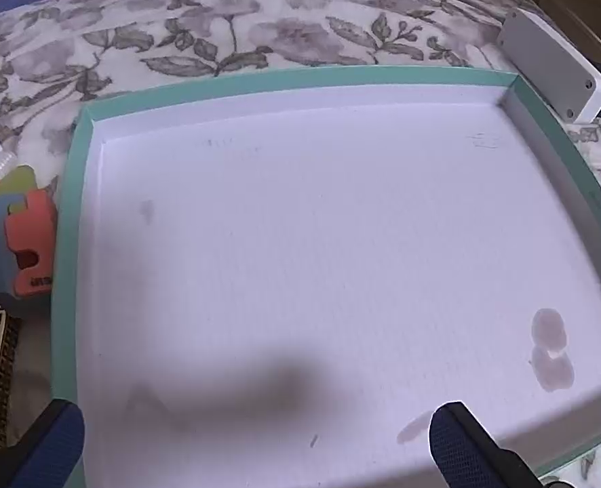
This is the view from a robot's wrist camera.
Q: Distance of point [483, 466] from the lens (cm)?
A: 7.6
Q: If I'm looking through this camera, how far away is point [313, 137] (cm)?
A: 23.6
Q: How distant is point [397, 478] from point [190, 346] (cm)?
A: 10.3
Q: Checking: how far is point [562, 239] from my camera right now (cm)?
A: 21.4
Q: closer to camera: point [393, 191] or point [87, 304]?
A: point [87, 304]
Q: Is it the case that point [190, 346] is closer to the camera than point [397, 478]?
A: No
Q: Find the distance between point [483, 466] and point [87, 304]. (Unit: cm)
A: 16.8
